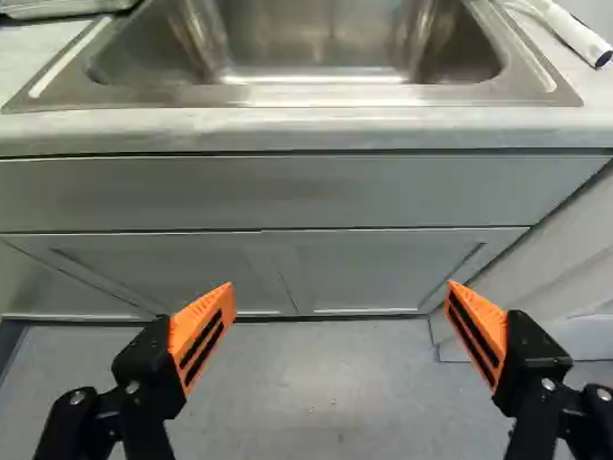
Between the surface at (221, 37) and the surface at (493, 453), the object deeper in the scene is the surface at (493, 453).
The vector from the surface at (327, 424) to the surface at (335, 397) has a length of 7.8 centimeters.
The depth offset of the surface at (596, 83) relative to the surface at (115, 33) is -12.5 centimeters.
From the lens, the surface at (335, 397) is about 89.2 centimeters away.
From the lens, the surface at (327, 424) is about 85.7 centimeters away.
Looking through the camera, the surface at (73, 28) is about 41.2 centimeters away.
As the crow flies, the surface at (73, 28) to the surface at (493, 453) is 139.6 centimeters.
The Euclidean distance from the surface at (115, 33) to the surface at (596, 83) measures 62.0 centimeters.
